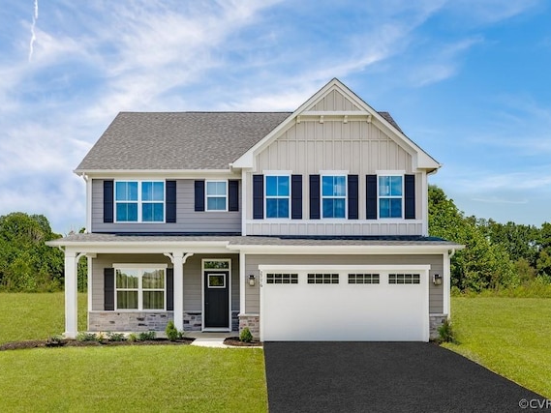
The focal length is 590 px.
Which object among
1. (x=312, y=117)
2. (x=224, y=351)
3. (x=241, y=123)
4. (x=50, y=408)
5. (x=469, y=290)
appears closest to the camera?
(x=50, y=408)

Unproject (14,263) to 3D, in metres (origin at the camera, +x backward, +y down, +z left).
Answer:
(-35.49, 3.43, 15.68)

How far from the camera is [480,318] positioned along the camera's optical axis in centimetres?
2324

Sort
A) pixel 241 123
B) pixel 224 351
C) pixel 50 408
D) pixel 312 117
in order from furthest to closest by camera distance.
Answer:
1. pixel 241 123
2. pixel 312 117
3. pixel 224 351
4. pixel 50 408

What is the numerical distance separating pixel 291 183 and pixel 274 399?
886 centimetres

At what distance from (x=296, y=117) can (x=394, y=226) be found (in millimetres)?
4492

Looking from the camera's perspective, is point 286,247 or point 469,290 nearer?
point 286,247

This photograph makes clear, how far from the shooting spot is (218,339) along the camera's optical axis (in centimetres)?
1722

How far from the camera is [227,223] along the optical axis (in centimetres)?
1911

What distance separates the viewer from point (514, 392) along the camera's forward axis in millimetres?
11142

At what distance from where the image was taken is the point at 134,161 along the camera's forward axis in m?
19.5

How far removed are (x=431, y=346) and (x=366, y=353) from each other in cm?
223

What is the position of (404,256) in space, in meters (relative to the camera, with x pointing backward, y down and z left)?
(-17.08, 1.44, -3.70)

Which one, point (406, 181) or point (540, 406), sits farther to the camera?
point (406, 181)

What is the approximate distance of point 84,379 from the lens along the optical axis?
39.2 feet

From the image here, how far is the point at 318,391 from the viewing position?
11.1 metres

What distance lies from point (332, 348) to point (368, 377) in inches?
139

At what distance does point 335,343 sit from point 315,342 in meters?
0.58

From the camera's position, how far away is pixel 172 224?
1919 centimetres

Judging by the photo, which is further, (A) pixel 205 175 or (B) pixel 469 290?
(B) pixel 469 290

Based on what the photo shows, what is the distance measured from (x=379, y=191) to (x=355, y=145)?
1.60m

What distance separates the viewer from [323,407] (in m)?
9.95

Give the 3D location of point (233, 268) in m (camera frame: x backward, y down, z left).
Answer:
(-19.29, 2.01, 1.35)
